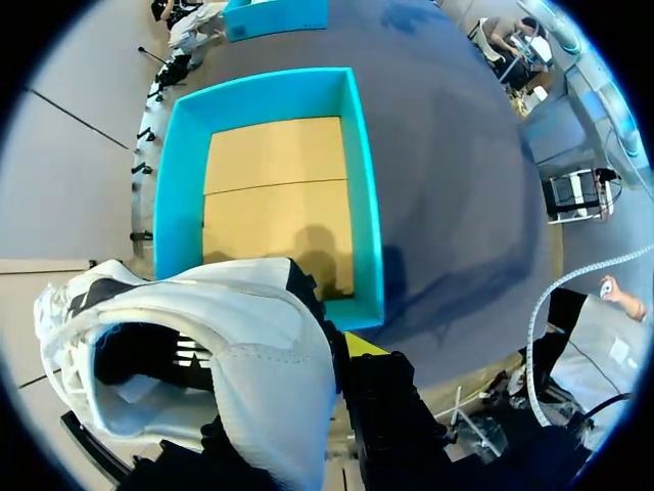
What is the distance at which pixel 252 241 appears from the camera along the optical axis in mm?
371

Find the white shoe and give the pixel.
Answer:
(236, 327)

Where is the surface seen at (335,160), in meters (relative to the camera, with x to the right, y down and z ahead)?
(0.020, -0.168, 0.378)

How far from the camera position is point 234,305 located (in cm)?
7.8

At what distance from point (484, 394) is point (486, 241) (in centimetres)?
172.4

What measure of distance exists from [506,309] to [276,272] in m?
0.57

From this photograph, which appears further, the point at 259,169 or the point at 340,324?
the point at 259,169

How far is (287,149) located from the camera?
377 mm

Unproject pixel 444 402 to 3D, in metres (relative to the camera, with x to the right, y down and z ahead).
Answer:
(0.900, 1.150, 1.150)

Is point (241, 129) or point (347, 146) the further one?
point (241, 129)

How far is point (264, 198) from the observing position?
1.227ft

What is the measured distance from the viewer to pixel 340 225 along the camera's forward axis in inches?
14.80

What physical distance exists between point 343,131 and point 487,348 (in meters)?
0.59

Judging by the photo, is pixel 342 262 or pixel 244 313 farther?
pixel 342 262

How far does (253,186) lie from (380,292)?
0.952 feet

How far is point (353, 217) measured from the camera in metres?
0.35

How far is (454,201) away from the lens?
38.7cm

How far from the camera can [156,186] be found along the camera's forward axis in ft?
0.77
